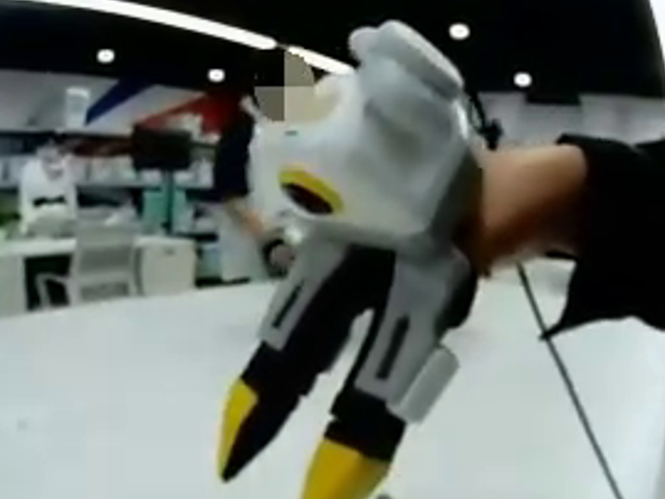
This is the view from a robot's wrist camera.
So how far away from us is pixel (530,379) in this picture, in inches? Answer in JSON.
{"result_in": 31.8}
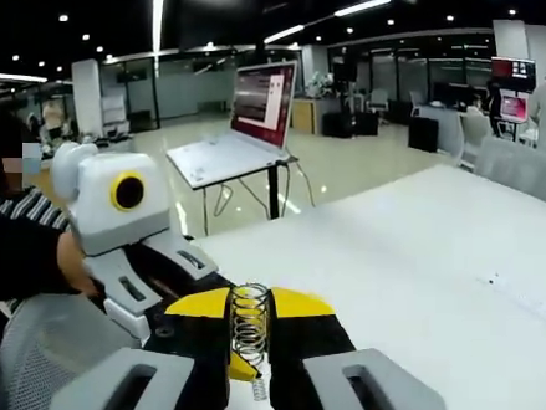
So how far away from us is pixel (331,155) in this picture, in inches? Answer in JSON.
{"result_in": 152.7}
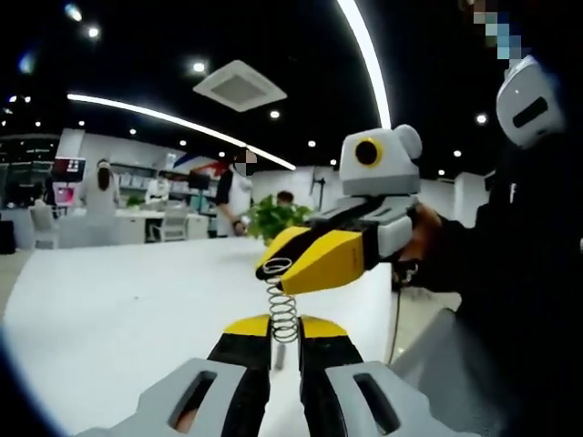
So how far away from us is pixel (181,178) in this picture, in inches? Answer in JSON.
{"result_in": 180.0}
